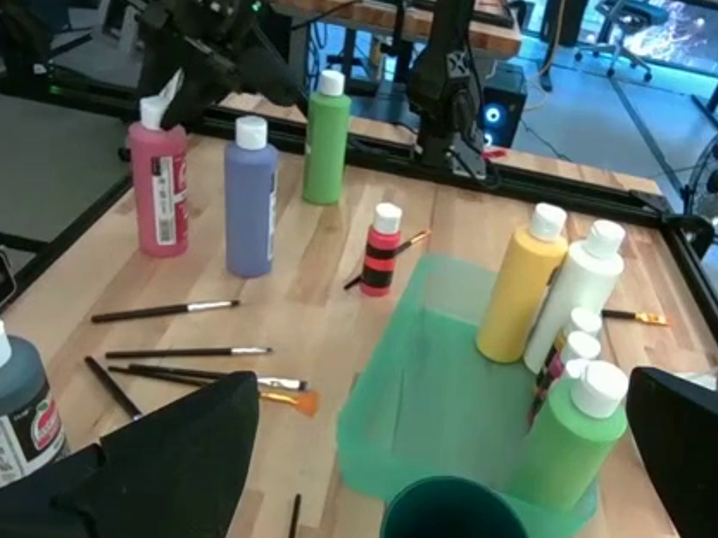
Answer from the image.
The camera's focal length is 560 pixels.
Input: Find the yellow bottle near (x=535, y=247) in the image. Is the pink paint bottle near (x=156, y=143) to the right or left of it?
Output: left
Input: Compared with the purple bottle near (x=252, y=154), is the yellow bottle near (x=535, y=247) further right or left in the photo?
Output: right
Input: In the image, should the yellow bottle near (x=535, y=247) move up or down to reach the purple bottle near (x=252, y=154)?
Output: up
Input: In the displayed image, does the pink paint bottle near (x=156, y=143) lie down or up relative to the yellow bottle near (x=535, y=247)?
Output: up
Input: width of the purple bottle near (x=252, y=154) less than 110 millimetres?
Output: yes
